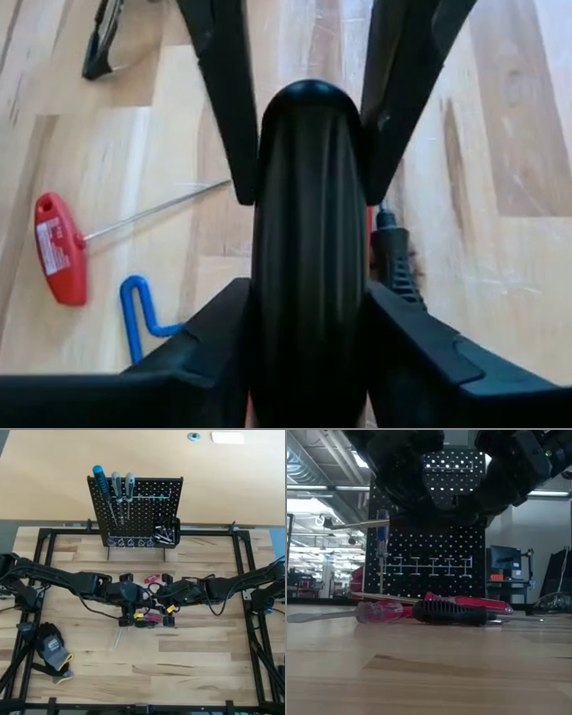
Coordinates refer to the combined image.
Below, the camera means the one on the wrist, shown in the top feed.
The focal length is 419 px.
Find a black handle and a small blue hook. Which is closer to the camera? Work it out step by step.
Black handle: pixel (273, 342), depth ~ 8.8 cm
Small blue hook: pixel (130, 317), depth ~ 24.2 cm
Compare the depths: 8.8 < 24.2
Answer: black handle
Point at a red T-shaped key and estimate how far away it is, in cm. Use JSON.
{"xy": [61, 245], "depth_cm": 25.0}
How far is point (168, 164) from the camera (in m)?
0.276
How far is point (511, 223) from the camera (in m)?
0.237
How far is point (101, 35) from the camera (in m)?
0.313
